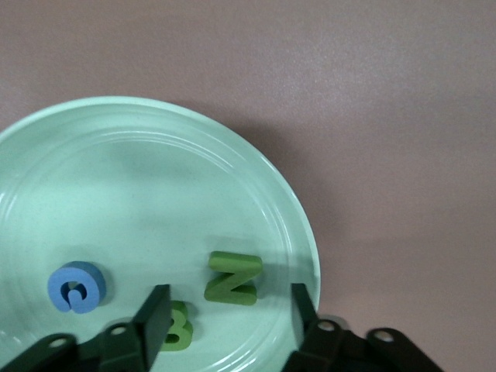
In the wrist-mounted camera's frame, is an up or a down shift needed to point at the green plate near 135,186?
Answer:
up
Give the lateral move that would center the gripper on the green plate near 135,186. Measure in inches. Count left as positive.
Answer:
2.1
please estimate depth for the green plate near 135,186
Measure in inches.
Answer:
6.6
